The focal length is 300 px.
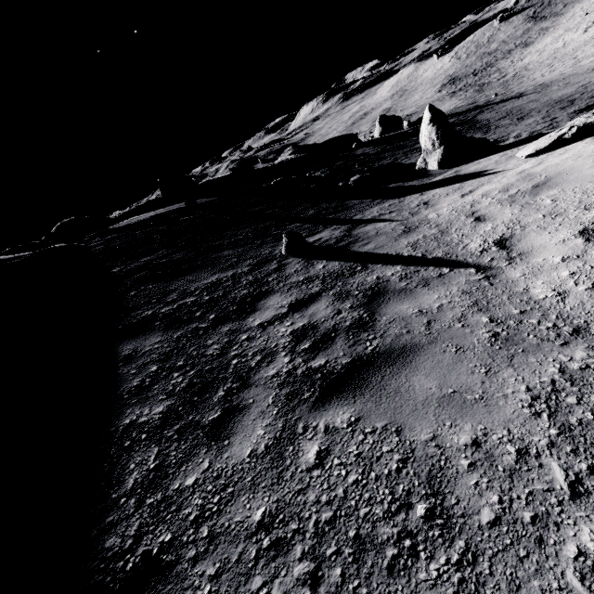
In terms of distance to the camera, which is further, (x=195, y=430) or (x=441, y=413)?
(x=195, y=430)

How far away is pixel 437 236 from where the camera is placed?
5.98 m

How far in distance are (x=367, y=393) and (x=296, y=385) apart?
76 cm

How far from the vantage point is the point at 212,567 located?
6.32ft

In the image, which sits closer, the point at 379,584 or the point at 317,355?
the point at 379,584

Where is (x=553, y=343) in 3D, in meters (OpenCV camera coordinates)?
(2.43, 0.44, 2.81)

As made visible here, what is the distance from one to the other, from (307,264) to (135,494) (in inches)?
191

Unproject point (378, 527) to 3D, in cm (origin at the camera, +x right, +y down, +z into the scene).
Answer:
(51, 146, 188)

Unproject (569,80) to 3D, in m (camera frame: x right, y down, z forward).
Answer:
(25.55, -20.33, 27.86)

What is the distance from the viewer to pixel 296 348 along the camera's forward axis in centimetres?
382

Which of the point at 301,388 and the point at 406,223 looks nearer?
the point at 301,388

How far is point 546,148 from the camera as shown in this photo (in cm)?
809

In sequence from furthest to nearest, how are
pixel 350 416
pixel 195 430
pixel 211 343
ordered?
1. pixel 211 343
2. pixel 195 430
3. pixel 350 416

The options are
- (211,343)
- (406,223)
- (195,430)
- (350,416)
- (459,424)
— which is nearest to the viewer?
(459,424)

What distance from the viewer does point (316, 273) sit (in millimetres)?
5848

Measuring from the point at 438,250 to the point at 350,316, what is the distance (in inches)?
96.1

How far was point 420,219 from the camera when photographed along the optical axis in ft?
23.7

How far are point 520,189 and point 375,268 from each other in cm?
370

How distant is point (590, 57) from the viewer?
38625 millimetres

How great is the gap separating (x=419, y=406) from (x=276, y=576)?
5.27 feet

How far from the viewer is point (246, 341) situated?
14.0 feet

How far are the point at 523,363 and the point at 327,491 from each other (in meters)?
2.09

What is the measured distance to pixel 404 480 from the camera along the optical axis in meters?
2.09
